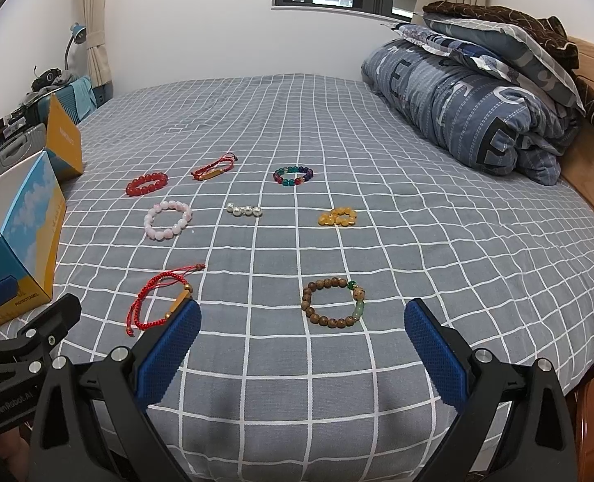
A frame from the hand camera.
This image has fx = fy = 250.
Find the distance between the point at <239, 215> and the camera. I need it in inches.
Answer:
12.6 inches
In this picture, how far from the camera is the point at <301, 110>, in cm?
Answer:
78.2 centimetres
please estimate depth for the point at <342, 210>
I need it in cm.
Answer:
33.4 centimetres
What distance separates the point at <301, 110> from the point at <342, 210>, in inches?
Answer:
23.8 inches
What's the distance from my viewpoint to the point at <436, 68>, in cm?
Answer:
53.0 centimetres
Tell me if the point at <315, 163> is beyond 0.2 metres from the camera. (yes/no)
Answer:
Yes
